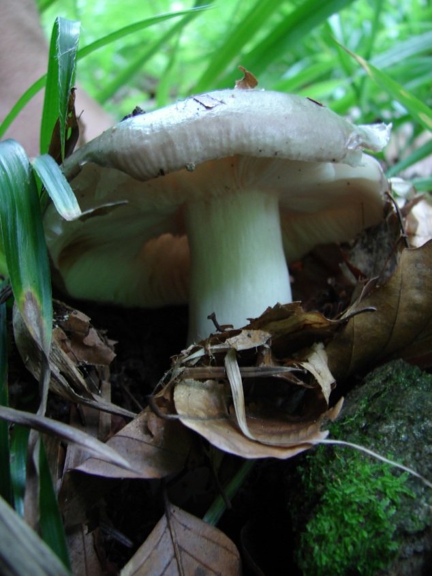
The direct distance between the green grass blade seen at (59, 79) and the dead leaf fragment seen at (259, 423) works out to 4 inches.
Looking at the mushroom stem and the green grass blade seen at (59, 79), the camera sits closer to the green grass blade.
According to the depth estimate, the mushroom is 7 inches from the camera.
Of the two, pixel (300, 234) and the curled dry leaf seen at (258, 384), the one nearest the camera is the curled dry leaf seen at (258, 384).
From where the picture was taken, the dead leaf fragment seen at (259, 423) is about 5 inches away.
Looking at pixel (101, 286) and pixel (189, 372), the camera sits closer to pixel (189, 372).
